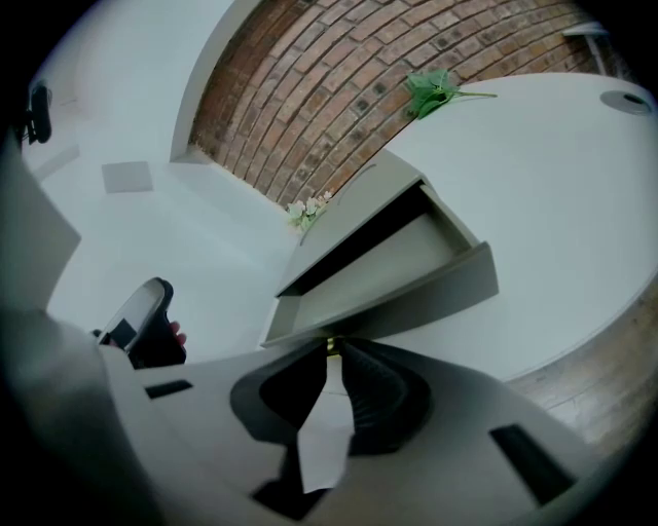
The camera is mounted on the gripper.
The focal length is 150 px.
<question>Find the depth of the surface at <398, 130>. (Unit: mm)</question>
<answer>around 396 mm</answer>
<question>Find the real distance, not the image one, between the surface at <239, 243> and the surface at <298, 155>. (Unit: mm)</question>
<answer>around 406 mm</answer>
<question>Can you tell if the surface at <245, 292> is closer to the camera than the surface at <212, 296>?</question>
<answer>no</answer>
